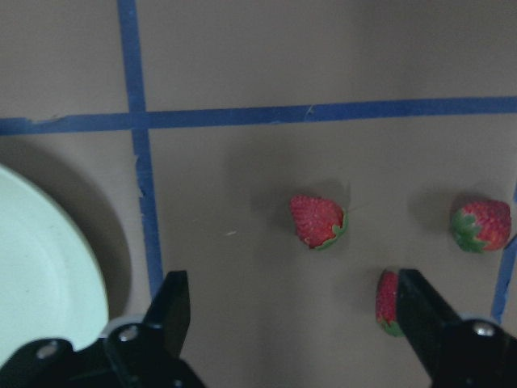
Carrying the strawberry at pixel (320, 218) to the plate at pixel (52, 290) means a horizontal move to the left in the frame.
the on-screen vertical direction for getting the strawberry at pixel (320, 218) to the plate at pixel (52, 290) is down
